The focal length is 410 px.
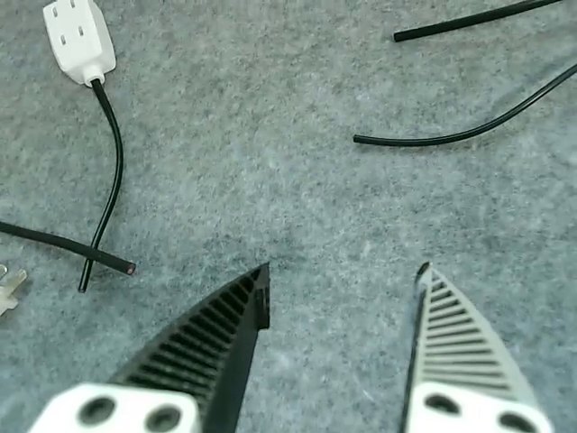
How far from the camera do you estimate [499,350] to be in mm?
89

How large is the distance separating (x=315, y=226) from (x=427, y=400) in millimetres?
117

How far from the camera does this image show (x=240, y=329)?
101 mm

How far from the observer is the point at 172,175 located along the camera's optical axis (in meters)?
0.214

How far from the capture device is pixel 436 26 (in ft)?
0.676

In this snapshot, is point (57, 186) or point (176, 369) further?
point (57, 186)

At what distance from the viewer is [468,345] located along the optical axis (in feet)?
0.301

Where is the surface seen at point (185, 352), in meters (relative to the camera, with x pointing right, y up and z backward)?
(-0.022, -0.030, -0.089)

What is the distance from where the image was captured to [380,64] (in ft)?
0.685

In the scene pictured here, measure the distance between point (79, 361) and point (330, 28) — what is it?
0.211 meters

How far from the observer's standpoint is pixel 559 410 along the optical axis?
15.2cm

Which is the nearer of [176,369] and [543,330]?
[176,369]

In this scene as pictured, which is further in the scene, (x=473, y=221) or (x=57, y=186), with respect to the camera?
(x=57, y=186)

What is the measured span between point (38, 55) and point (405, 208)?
245 mm

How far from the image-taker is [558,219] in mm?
171

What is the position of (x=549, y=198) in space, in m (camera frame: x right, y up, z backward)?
(0.112, 0.008, -0.175)

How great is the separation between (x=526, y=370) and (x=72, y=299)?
0.206 m
